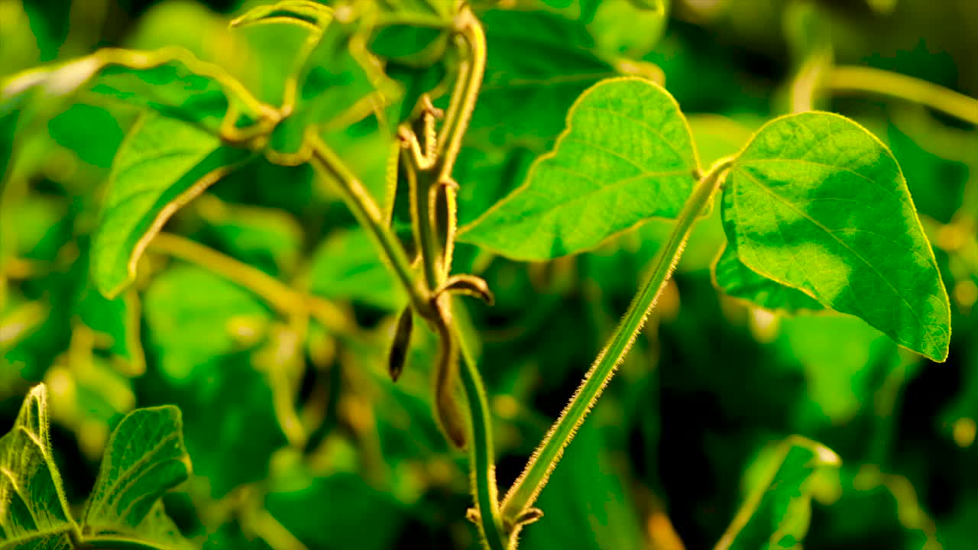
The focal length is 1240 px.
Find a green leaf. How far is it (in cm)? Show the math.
Pixel: (838, 226)
Endpoints: (752, 140), (947, 344)
Span in pixels = sqrt((947 - 752)^2 + (344 - 140)^2) = 282 px
True span ≈ 5.5 cm
Distance from the camera = focal length * true span / span in pixels = 1240 * 5.5 / 282 = 24.2 cm
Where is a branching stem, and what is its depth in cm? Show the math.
Pixel: (610, 354)
Endpoints: (506, 528), (730, 157)
Span in pixels = sqrt((730 - 506)^2 + (528 - 157)^2) = 433 px
True span ≈ 8.7 cm
Distance from the camera = focal length * true span / span in pixels = 1240 * 8.7 / 433 = 24.9 cm
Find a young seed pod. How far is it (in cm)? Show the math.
Pixel: (448, 379)
Endpoints: (442, 295), (452, 443)
Span in pixels = sqrt((452 - 442)^2 + (443 - 295)^2) = 148 px
True span ≈ 3.3 cm
Distance from the camera = focal length * true span / span in pixels = 1240 * 3.3 / 148 = 27.6 cm
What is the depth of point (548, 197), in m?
0.26
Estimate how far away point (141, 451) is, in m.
0.26
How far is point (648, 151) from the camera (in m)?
0.26
